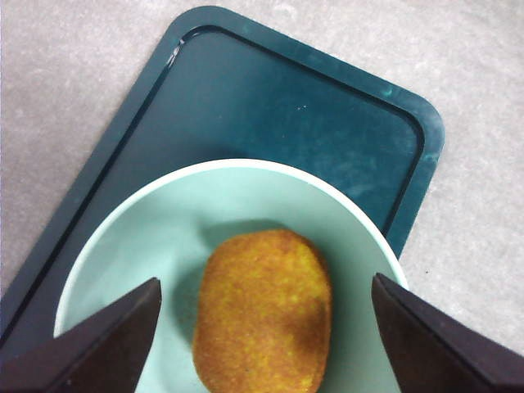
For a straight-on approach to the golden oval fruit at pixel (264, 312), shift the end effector 0 cm to the left and 2 cm down.
